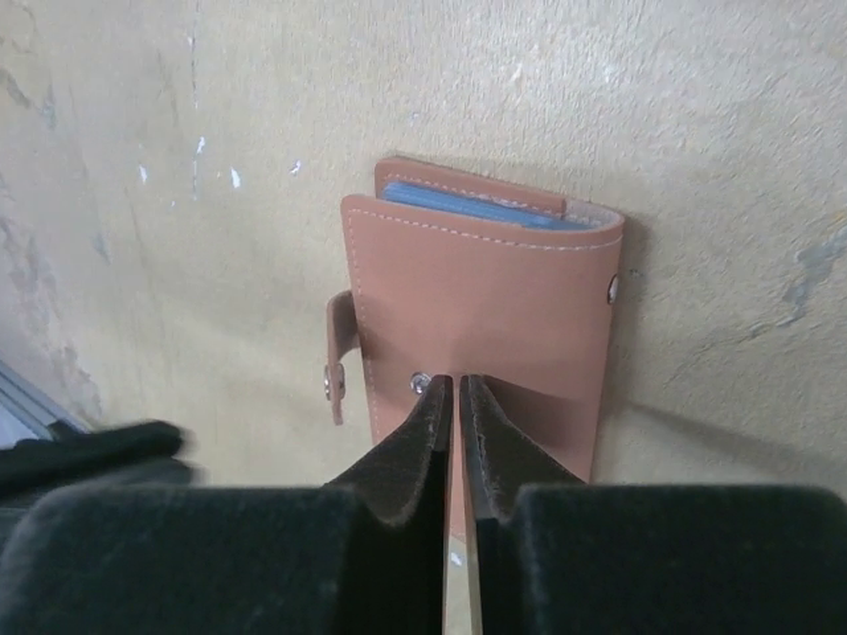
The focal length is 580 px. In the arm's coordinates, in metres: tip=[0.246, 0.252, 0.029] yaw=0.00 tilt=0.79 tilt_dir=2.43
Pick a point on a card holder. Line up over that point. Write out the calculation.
Card holder: at (481, 296)
Spot straight below the gripper: (503, 355)
Error right in the picture ≈ 0.006 m, ignoring height (the point only appears left of the landing spot because of the viewpoint)
Error up in the picture ≈ 0.025 m
Picture right, in the arm's axes = (cos(yaw), sin(yaw)) = (cos(0.00), sin(0.00)) = (1.000, 0.000)
Picture up, in the arm's axes = (-sin(yaw), cos(yaw)) = (0.000, 1.000)
Move = error right × picture right + error up × picture up = 0.006 × (1.000, 0.000) + 0.025 × (0.000, 1.000) = (0.006, 0.025) m
Target = tip + move = (0.246, 0.252) + (0.006, 0.025) = (0.252, 0.277) m
Distance to move = √(0.006² + 0.025²) = 0.026 m
Lined up already (within 0.02 m)? 0.026 ≥ 0.02, so no
